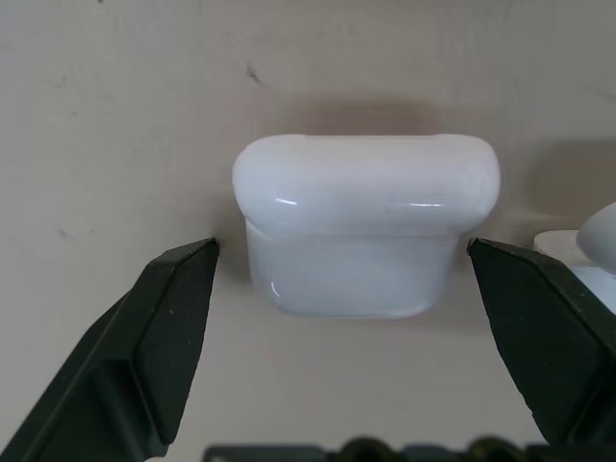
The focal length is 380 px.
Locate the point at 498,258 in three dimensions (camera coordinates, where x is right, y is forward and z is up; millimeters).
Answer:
(43, 84, -6)

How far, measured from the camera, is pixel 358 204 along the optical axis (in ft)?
0.23

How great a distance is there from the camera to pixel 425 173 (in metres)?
0.07

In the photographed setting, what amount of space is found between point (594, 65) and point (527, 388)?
7.0 cm

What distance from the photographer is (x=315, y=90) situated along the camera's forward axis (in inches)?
3.25

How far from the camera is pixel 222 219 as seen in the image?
0.10m

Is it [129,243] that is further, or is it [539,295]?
[129,243]

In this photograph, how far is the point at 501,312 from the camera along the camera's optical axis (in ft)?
0.27

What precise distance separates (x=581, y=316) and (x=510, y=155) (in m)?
0.04

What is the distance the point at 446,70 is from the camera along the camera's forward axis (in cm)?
8.0

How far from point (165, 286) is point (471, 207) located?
59mm

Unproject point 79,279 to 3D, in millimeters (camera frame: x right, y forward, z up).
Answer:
(-63, 105, -13)

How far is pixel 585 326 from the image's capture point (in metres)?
0.06

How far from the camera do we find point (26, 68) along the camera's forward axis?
8.1 centimetres

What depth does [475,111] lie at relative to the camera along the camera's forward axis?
0.276ft

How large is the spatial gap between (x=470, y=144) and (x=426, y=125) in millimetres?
16

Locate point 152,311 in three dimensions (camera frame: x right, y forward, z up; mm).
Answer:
(-26, 65, -14)

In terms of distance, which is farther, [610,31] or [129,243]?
[129,243]

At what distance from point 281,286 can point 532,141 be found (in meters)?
0.07

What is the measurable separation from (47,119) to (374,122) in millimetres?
75
